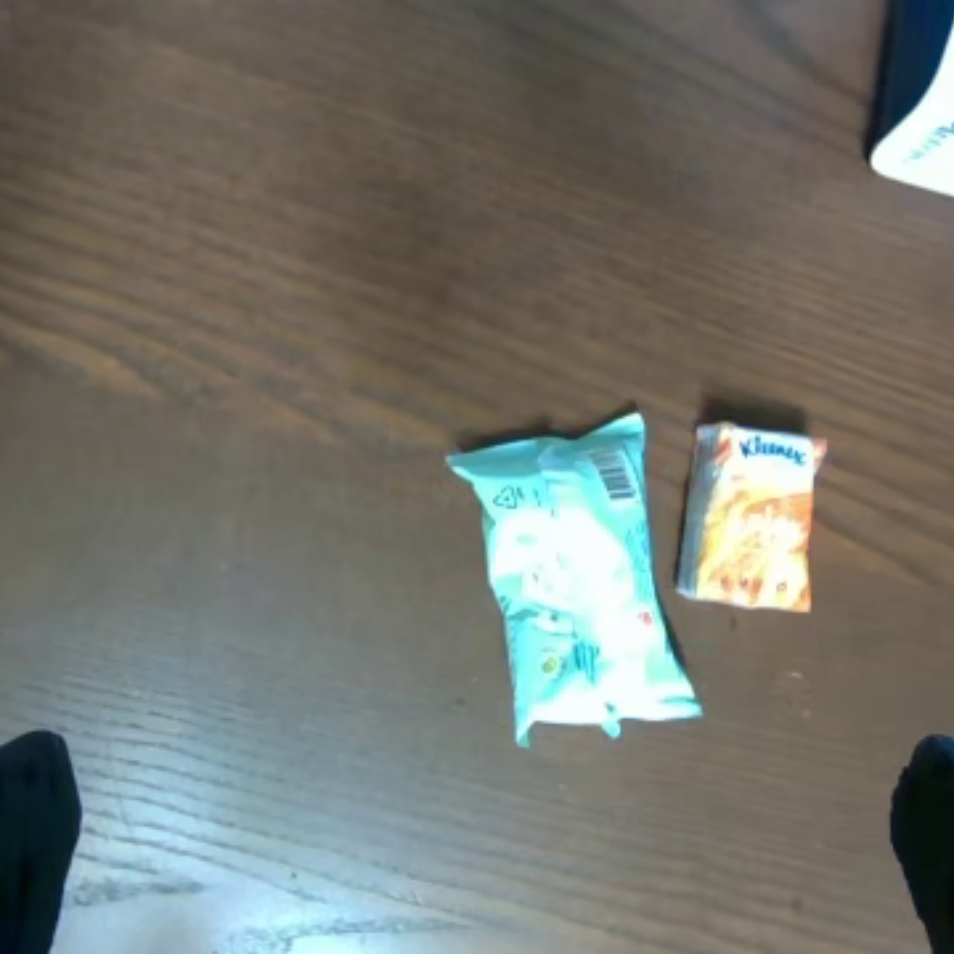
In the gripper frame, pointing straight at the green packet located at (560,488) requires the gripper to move down.
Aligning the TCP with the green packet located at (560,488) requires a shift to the right.
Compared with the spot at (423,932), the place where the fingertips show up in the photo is higher.
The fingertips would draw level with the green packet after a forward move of 228 mm.
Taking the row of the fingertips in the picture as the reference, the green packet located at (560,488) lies above it.
